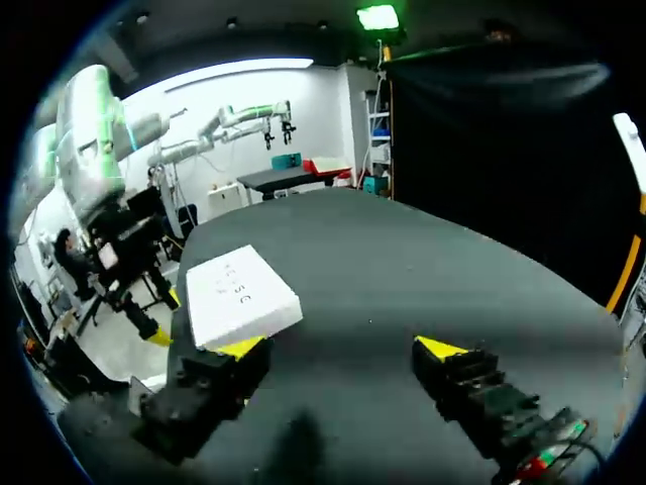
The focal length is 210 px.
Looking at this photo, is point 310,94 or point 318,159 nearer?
point 318,159

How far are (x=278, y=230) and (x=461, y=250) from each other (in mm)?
458

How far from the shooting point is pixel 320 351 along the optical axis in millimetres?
229

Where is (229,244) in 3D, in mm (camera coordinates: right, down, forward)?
(-286, -38, 512)

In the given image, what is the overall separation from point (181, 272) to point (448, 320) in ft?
1.801

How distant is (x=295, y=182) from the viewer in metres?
1.421

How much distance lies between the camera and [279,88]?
2469 millimetres

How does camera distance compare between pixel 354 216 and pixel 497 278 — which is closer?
pixel 497 278

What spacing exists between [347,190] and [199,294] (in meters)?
0.762

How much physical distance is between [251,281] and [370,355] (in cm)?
19.1

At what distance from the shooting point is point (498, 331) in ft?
0.689

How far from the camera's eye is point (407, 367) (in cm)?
19.8

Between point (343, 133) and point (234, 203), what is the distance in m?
2.234

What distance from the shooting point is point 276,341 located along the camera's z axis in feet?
0.801

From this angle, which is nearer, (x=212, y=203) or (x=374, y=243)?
(x=374, y=243)

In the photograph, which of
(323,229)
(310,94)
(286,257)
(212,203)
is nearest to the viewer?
(286,257)

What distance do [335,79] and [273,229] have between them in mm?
3856

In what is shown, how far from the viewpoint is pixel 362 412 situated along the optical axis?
16.0cm

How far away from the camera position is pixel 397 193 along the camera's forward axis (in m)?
1.222

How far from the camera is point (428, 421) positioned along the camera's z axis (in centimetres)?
14.0

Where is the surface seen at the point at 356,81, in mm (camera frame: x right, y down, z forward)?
(349, -3127, 2763)

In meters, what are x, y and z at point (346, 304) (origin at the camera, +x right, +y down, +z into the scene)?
(0.014, 0.065, 0.294)

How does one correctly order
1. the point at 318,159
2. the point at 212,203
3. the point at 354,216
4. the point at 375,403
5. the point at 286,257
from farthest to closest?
the point at 212,203, the point at 318,159, the point at 354,216, the point at 286,257, the point at 375,403
